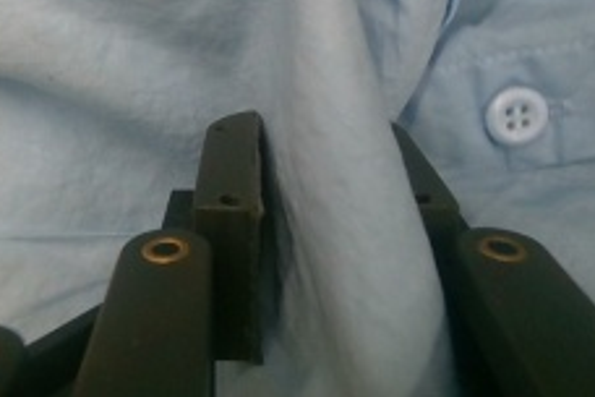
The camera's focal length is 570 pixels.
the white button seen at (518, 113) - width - 11 mm
